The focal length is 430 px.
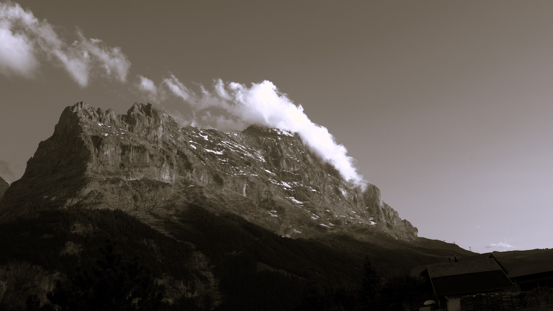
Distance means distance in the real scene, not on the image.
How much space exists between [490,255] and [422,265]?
10454mm

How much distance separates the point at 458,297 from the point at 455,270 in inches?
190

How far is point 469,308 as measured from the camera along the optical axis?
45.5 m

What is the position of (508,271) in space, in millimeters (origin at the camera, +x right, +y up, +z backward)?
(37131, -18577, -69000)

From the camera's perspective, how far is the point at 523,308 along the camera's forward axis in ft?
132

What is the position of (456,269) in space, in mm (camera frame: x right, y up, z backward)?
(25339, -16062, -60562)

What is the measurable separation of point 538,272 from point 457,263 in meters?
10.2

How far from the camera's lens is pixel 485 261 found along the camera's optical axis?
203 ft

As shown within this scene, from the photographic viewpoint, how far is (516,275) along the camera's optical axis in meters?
60.8

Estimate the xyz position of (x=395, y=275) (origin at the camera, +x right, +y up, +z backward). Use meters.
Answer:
(18.06, -18.14, -65.12)

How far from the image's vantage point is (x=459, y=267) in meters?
61.0

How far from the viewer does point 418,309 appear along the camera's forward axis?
61438mm

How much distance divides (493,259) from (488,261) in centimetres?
187

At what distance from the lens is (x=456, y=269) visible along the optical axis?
199ft

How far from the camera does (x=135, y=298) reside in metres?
47.2

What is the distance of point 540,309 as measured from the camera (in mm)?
35625
